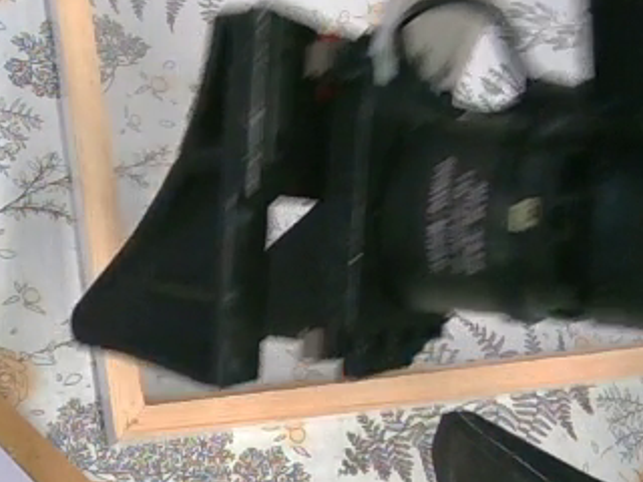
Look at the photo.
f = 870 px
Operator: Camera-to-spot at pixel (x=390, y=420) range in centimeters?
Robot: Estimated at 44.1 centimetres.
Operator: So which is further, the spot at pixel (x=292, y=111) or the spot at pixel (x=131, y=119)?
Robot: The more distant is the spot at pixel (x=131, y=119).
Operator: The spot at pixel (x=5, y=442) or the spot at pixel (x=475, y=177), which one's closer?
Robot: The spot at pixel (x=475, y=177) is closer.
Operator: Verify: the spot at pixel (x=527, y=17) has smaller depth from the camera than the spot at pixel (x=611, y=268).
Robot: no
